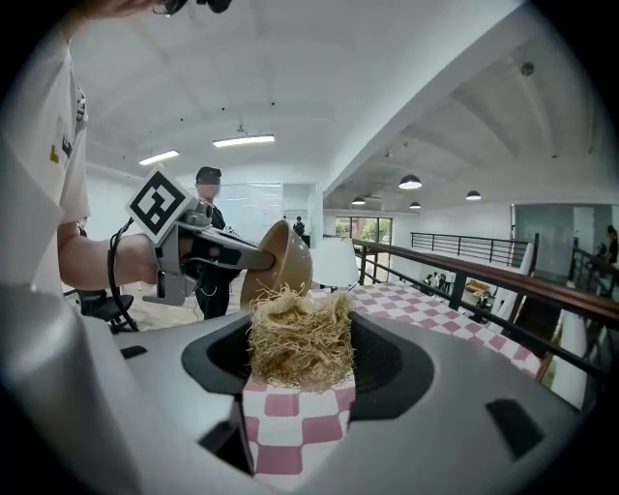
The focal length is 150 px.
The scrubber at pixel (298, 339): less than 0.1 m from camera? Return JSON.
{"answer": true}
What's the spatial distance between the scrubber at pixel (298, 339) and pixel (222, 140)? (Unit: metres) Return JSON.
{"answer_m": 3.34}
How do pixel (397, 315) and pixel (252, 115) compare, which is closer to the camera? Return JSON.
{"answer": "pixel (397, 315)"}
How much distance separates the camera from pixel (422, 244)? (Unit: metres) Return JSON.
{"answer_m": 5.90}
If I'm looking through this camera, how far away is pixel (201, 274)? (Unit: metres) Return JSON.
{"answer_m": 0.17}
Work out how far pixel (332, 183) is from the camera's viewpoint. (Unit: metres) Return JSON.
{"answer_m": 3.00}
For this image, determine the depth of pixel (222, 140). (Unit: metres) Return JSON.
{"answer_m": 2.23}
